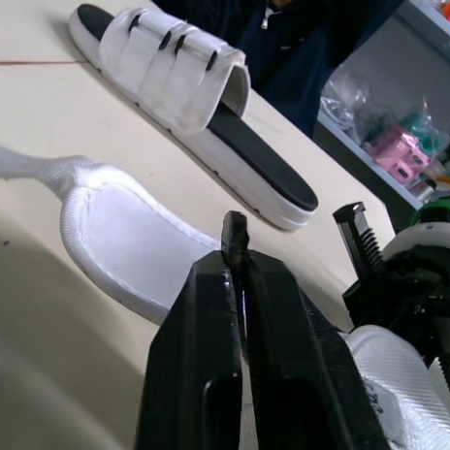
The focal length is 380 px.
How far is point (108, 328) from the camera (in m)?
0.150
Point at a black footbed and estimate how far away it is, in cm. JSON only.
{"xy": [227, 125], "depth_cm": 31.7}
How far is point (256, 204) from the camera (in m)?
0.299
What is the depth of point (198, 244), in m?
0.140
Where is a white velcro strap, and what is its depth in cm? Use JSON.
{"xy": [175, 68], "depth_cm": 28.4}
